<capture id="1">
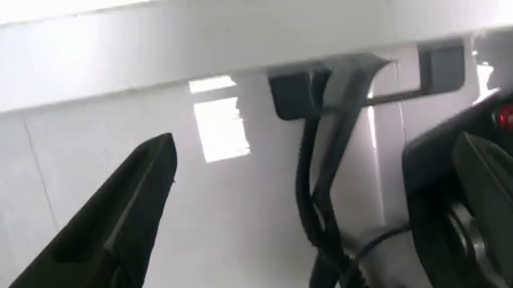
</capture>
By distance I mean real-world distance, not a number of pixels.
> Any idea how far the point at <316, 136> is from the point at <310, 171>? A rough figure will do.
0.05 metres
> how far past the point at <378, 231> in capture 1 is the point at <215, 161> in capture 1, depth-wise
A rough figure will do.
0.18 metres
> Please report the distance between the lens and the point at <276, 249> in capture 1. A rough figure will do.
0.60 metres
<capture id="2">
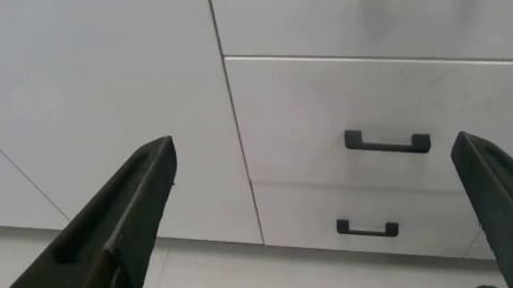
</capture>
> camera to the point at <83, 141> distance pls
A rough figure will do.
0.52 metres
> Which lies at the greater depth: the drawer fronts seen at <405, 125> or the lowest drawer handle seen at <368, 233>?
the lowest drawer handle
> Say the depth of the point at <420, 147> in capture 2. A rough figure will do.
0.43 metres
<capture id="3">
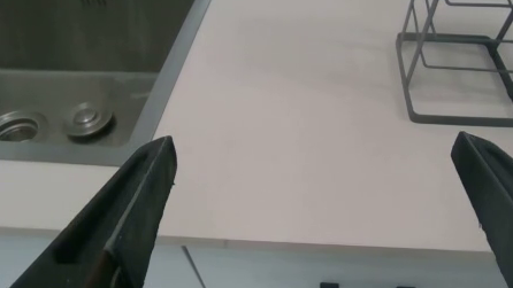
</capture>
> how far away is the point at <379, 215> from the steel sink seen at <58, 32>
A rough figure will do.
0.61 metres
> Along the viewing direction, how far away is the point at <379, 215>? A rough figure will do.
0.27 metres
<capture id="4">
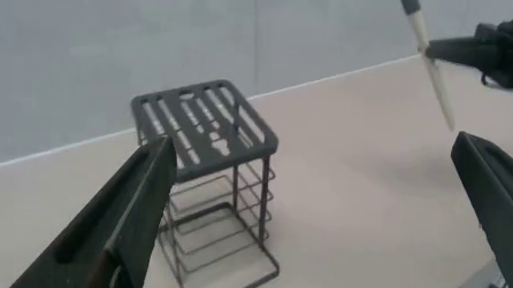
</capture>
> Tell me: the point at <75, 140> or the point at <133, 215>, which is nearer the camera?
the point at <133, 215>
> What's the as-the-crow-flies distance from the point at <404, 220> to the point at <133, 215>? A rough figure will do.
0.50 metres
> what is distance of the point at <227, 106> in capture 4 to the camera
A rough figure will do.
0.39 metres
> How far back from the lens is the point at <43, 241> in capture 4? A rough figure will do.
0.49 metres
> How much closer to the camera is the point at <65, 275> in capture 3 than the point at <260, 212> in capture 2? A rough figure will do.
0.53 metres
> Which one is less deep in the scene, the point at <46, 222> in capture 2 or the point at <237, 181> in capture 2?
the point at <237, 181> in capture 2
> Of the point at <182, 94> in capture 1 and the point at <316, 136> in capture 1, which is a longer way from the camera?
the point at <182, 94> in capture 1
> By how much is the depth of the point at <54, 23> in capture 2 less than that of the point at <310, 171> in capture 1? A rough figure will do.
0.09 metres
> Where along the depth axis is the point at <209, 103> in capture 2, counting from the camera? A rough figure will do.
0.44 metres
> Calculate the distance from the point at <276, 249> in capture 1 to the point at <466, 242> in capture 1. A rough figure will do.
0.29 metres
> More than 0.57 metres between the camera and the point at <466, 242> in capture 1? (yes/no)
no
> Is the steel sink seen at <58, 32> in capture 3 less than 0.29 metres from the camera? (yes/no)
no
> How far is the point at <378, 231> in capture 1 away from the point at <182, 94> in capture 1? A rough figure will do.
0.34 metres
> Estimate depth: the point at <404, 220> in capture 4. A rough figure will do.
0.52 metres
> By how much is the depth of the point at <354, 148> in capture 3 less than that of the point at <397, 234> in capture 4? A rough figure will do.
0.18 metres
